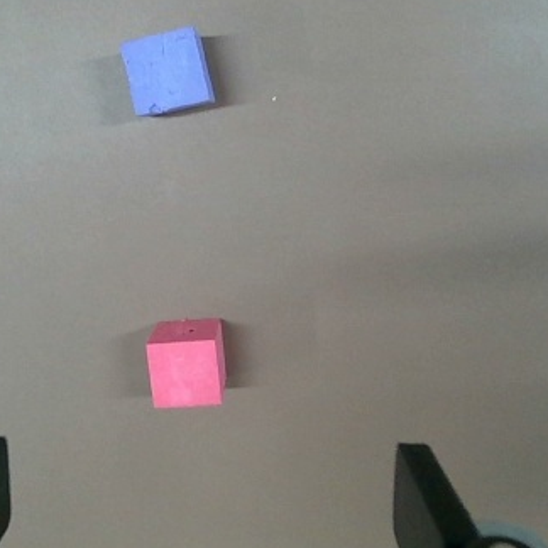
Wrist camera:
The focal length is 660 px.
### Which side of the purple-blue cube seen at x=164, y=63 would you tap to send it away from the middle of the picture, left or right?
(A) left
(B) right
B

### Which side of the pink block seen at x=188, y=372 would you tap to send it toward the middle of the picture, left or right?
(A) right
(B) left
B

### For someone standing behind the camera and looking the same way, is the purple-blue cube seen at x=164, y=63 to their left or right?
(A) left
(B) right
A

